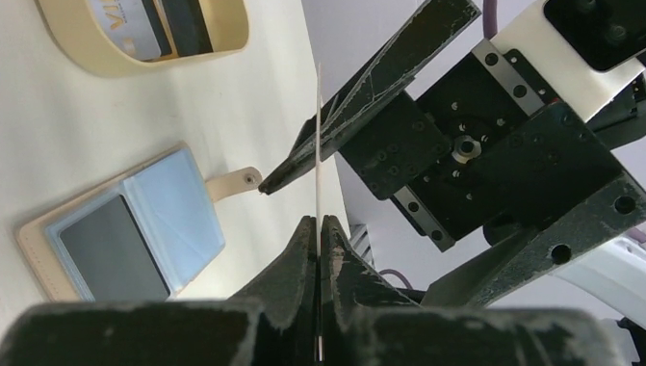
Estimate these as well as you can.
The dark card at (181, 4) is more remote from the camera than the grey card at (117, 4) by 7.4 cm.
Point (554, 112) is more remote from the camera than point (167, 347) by 14.6 cm.
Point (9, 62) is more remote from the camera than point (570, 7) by 5.9 cm.
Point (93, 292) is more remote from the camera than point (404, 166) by 4.2 cm.
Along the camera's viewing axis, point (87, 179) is 26.9 cm out.
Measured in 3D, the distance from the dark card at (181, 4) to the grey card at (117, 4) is 8.3 cm.
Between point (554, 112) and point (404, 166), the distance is 7.1 cm.
